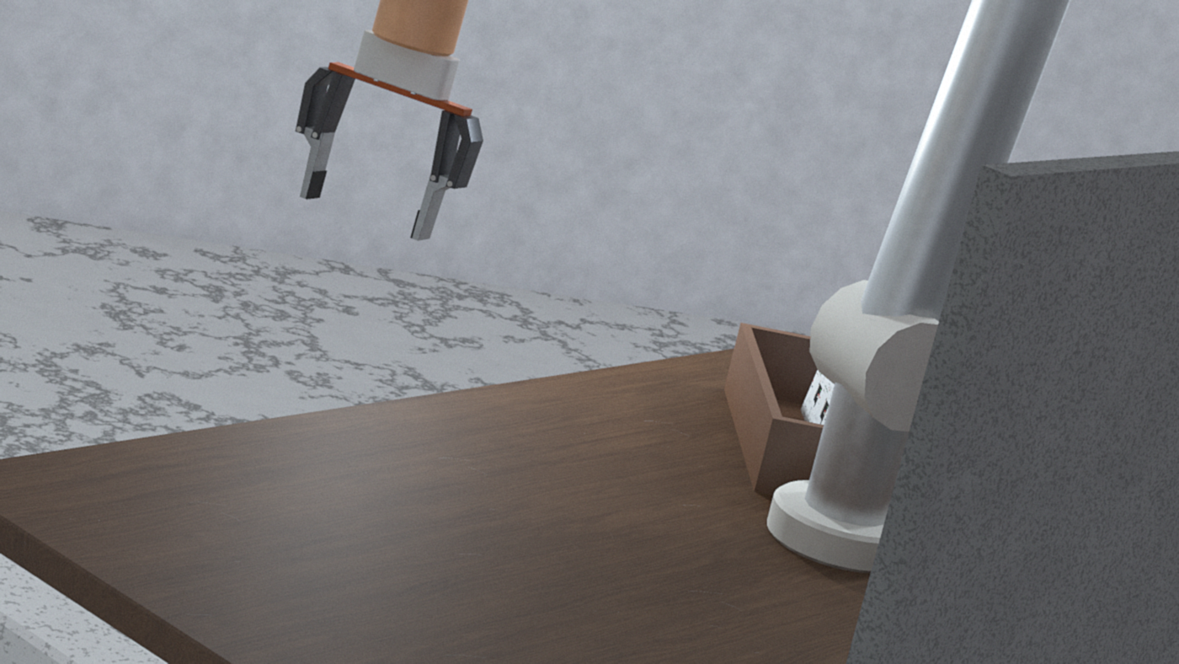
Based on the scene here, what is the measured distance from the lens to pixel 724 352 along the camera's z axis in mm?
2883

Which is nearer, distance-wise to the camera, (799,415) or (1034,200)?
(1034,200)

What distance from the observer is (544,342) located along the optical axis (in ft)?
18.465

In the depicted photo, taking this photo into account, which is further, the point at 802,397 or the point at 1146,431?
the point at 802,397

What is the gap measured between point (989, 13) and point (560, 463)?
0.574 metres

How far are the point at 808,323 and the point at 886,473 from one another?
12.599 ft

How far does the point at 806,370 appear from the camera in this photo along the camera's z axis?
2743mm

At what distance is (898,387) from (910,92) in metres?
3.815

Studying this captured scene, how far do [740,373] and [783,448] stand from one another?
0.226 metres

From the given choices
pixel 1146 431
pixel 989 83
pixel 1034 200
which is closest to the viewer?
pixel 1034 200

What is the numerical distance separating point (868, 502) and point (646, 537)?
0.205m

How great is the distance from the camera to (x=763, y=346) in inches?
107.58

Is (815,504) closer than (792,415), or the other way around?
(815,504)

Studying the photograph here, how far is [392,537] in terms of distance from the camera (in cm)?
216.7

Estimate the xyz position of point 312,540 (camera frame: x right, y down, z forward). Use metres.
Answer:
(-0.225, 0.169, 2.123)

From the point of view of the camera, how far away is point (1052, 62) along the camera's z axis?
606.9 centimetres

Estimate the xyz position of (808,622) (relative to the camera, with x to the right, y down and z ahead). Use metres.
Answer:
(0.184, 0.243, 2.190)

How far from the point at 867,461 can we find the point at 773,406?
183mm

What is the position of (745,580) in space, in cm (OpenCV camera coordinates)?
(13.4, 21.3, 224.9)

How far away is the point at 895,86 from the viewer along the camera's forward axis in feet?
19.707

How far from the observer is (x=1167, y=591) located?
5.847 ft

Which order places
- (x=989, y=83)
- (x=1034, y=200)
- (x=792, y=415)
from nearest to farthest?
1. (x=1034, y=200)
2. (x=989, y=83)
3. (x=792, y=415)

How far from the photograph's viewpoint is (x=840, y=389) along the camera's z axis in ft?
7.633
